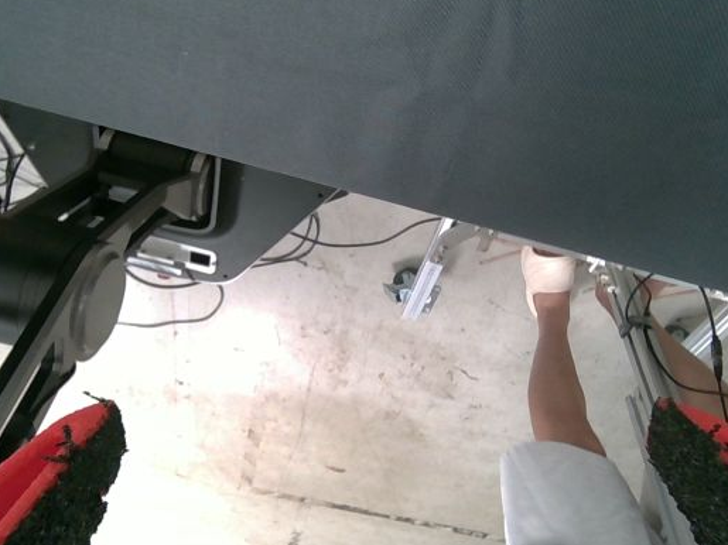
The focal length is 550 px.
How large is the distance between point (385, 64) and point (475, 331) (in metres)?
1.34

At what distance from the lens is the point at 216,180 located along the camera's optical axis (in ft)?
2.64

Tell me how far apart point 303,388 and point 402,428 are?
360mm

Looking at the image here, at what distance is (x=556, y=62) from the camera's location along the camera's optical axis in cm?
19.1

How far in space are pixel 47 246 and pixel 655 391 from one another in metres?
0.87

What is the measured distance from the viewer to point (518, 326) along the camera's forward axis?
1.46 m

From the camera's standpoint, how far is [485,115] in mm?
204

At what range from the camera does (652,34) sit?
18.3cm

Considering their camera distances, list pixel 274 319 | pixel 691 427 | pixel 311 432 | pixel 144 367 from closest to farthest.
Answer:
1. pixel 691 427
2. pixel 274 319
3. pixel 144 367
4. pixel 311 432

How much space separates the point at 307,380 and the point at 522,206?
4.783ft

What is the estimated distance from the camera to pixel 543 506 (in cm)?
84.6

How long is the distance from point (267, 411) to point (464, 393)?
61.9cm

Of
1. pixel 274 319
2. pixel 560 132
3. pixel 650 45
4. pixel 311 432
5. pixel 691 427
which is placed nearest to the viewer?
pixel 691 427

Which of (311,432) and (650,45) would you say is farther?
(311,432)

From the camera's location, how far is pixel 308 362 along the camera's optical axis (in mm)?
1573

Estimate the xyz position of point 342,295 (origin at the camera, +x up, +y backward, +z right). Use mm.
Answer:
(-61, -1417, -56)

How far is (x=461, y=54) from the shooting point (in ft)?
0.63

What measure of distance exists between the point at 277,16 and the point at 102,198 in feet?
2.22

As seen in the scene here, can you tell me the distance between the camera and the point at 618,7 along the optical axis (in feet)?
0.58

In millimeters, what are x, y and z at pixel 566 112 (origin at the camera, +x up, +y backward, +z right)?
(58, -201, 73)

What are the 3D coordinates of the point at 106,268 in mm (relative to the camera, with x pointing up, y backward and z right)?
(4, -527, -254)

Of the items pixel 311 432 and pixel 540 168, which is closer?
pixel 540 168

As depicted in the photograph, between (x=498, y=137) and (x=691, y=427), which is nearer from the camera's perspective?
(x=691, y=427)
